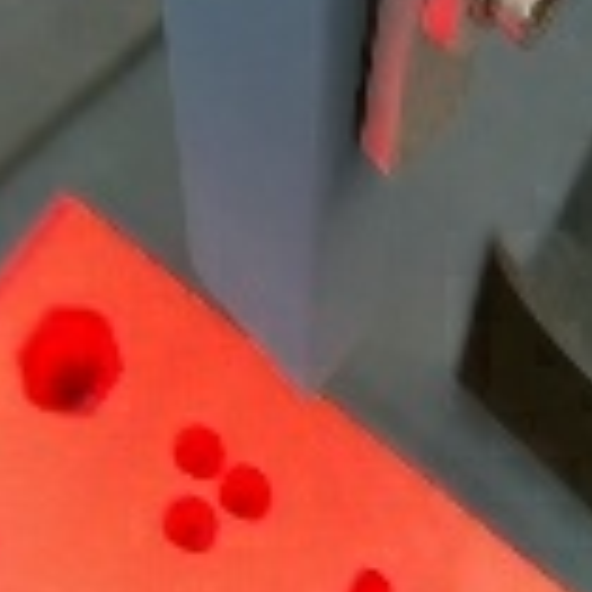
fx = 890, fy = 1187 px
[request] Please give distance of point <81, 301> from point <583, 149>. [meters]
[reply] 0.253 m
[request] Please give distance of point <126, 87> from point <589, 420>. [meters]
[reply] 0.255 m
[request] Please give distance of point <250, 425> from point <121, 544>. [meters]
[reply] 0.054 m
